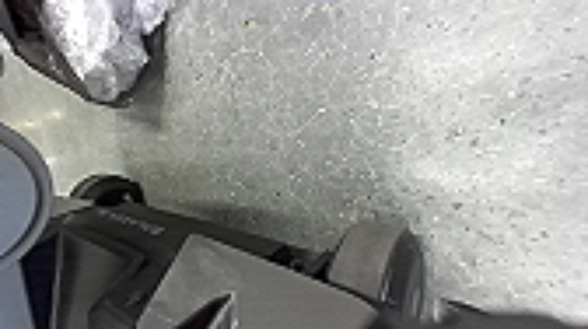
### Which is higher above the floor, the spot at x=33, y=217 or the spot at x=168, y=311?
The spot at x=33, y=217

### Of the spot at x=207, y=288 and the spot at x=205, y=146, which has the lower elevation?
The spot at x=205, y=146

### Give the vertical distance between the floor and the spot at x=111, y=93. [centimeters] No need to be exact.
9 cm

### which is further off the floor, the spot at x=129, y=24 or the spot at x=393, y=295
The spot at x=393, y=295

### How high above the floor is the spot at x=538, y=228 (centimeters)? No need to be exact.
0 cm

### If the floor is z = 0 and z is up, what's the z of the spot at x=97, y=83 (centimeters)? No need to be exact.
11 cm

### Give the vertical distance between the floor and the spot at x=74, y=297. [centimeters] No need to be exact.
23 cm

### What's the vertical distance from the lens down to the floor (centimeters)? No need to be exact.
36 cm

